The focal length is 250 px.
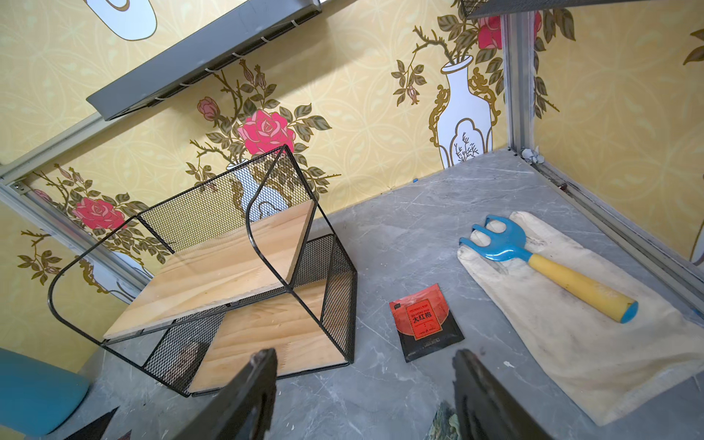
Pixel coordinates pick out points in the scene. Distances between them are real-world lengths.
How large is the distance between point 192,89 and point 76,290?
63.6 centimetres

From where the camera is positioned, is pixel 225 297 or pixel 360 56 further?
pixel 360 56

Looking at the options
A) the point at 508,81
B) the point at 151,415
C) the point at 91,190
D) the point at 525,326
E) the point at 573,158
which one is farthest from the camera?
the point at 91,190

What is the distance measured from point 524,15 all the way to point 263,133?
22.41 inches

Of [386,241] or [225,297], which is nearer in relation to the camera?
[225,297]

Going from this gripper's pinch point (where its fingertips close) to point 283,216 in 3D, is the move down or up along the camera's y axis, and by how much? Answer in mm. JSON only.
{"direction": "up", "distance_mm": 58}

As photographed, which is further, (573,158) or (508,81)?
(508,81)

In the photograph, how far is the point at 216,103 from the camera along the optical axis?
0.544 meters

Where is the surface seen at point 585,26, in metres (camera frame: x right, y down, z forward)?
(0.329, -0.266, 0.360)

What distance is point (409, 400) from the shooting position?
286 mm

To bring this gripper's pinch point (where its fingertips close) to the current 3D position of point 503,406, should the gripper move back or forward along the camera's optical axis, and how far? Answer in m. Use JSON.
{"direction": "back", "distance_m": 0.028}

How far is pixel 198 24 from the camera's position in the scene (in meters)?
0.467

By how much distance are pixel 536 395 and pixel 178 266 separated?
0.488 metres

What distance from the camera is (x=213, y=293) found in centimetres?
29.1

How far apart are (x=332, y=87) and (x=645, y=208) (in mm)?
561

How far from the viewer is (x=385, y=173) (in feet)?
2.115

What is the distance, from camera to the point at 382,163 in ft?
2.068

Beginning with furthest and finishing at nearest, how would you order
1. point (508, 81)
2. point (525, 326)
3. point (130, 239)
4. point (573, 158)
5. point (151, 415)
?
point (130, 239) → point (508, 81) → point (573, 158) → point (151, 415) → point (525, 326)

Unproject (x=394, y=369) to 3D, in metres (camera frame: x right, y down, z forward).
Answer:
(0.045, 0.177, 0.317)

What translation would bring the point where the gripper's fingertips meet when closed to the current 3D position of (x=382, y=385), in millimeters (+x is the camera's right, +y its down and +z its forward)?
(28, 140, 214)

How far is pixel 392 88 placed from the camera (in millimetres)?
539

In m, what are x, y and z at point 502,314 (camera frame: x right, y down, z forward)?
(0.181, 0.110, 0.314)

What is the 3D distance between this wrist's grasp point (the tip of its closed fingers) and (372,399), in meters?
0.256

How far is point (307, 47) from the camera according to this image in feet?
1.620

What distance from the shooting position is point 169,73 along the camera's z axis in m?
0.374

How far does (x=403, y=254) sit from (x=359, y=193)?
267 millimetres

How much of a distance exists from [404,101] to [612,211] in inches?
16.51
